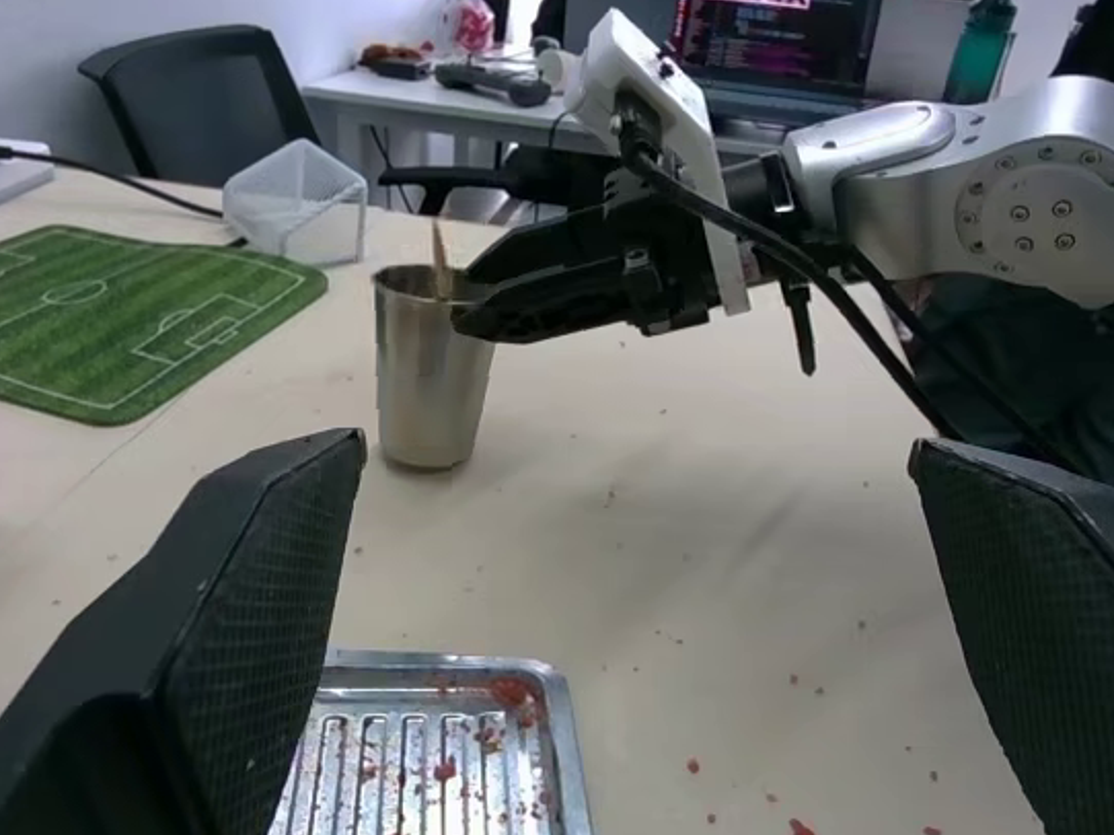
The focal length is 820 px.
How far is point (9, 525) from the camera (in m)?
0.331
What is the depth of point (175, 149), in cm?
90.5
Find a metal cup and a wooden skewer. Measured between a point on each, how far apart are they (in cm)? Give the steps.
Metal cup: at (434, 369), depth ≈ 34.9 cm
Wooden skewer: at (444, 291), depth ≈ 35.0 cm
Gap in the image plane ≈ 3.4 cm
Depth gap = 35.0 − 34.9 = 0.1 cm
Total distance = √(gap in the image plane² + depth gap²) = √(3.4² + 0.1²) = 3.4 cm
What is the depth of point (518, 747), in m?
0.253
